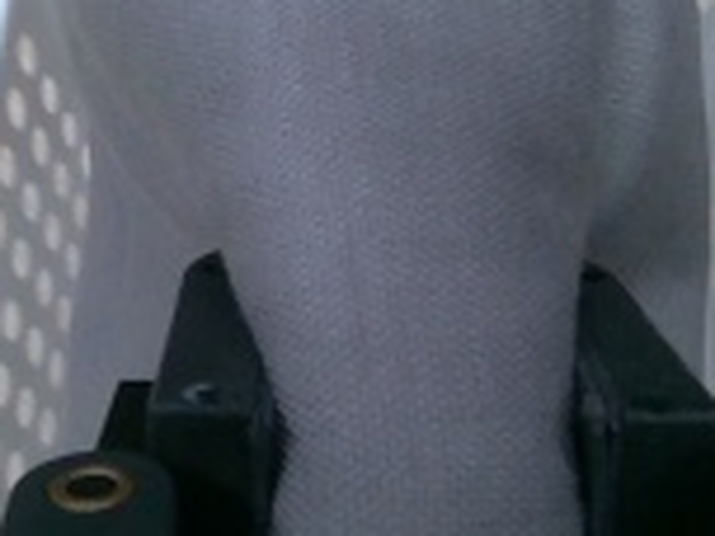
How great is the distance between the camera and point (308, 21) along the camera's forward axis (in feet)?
0.265

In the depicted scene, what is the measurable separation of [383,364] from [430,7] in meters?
0.029

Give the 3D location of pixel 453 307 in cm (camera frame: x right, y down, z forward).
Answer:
(0.7, 0.3, 7.7)

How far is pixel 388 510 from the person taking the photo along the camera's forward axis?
7.4 centimetres

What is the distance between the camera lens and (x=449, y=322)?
77 millimetres

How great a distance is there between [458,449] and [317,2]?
1.43 inches

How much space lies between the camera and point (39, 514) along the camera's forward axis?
0.222 feet

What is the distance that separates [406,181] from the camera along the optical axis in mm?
78

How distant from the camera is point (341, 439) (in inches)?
2.96

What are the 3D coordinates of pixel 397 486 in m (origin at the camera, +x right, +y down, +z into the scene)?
(0.003, 0.016, 0.074)

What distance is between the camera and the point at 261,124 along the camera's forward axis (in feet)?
0.264

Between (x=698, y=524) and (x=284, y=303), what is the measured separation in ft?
0.113

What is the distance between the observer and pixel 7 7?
208 mm

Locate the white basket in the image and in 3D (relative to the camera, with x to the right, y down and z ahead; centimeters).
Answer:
[2,275], at (-7.2, 0.1, 20.3)
